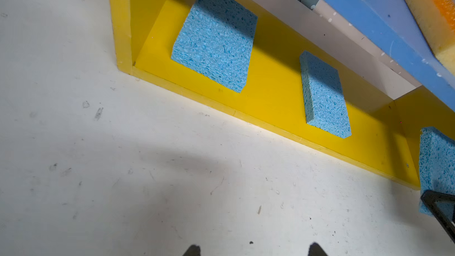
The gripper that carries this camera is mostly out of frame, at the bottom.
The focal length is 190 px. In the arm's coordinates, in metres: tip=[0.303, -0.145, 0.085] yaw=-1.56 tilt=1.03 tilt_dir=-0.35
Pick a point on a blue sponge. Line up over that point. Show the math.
Blue sponge: at (212, 46)
Spot straight below the gripper: (207, 249)
Offset right in the image ≈ -0.023 m (measured parallel to the ground, though from here the point appears right of the landing spot)
Offset up in the image ≈ 0.175 m
Image right, in the arm's axes = (cos(yaw), sin(yaw)) = (cos(-1.56), sin(-1.56)) = (0.011, -1.000)
Image up, in the arm's axes = (-sin(yaw), cos(yaw)) = (1.000, 0.011)
Move = offset right × image right + offset up × image up = -0.023 × (0.011, -1.000) + 0.175 × (1.000, 0.011) = (0.175, 0.025) m
Goal = tip + move = (0.303, -0.145) + (0.175, 0.025) = (0.478, -0.120) m
Distance to move = √(0.175² + 0.025²) = 0.177 m
Lined up already (within 0.02 m)? 0.177 ≥ 0.02, so no
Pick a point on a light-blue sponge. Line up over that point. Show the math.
Light-blue sponge: at (439, 147)
Spot straight below the gripper: (207, 249)
Offset right in the image ≈ 0.309 m
Offset up in the image ≈ 0.122 m
Image right, in the arm's axes = (cos(yaw), sin(yaw)) = (cos(-1.56), sin(-1.56)) = (0.011, -1.000)
Image up, in the arm's axes = (-sin(yaw), cos(yaw)) = (1.000, 0.011)
Move = offset right × image right + offset up × image up = 0.309 × (0.011, -1.000) + 0.122 × (1.000, 0.011) = (0.125, -0.308) m
Goal = tip + move = (0.303, -0.145) + (0.125, -0.308) = (0.428, -0.453) m
Distance to move = √(0.125² + (-0.308)²) = 0.332 m
Lined up already (within 0.02 m)? 0.332 ≥ 0.02, so no
